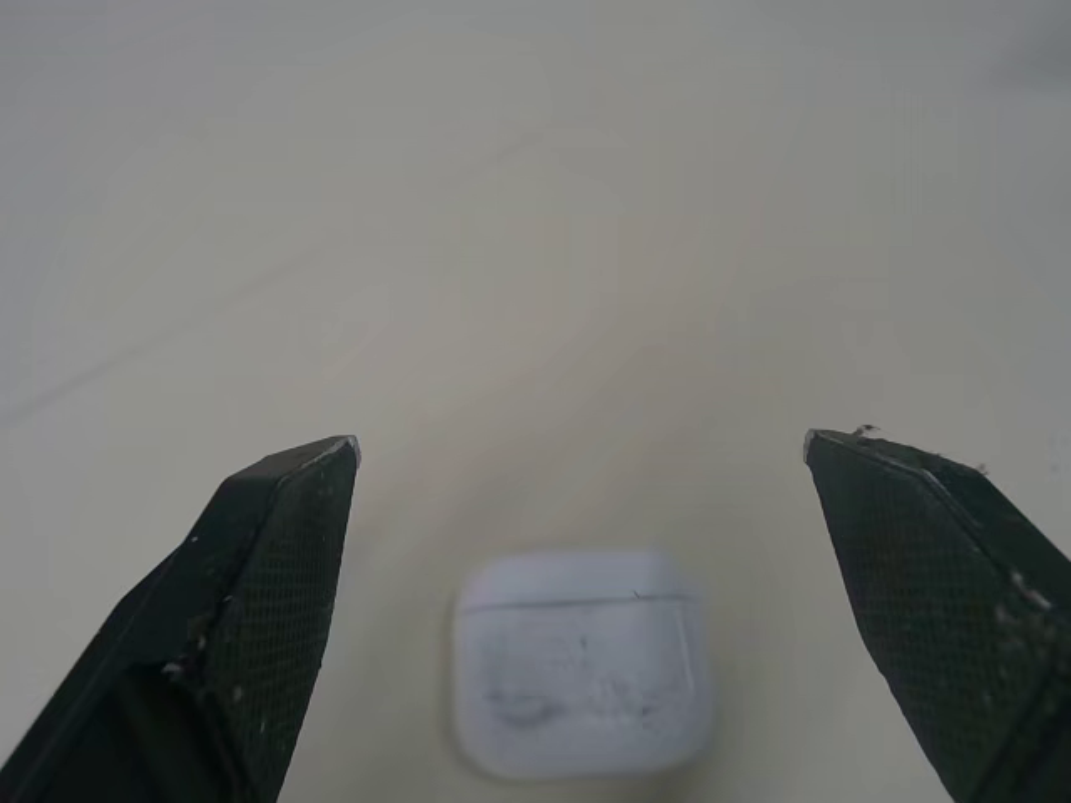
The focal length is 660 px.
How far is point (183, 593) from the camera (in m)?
0.06
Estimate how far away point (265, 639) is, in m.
0.07
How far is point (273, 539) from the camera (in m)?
0.07
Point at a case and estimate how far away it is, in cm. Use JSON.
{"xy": [578, 681], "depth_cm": 13.4}
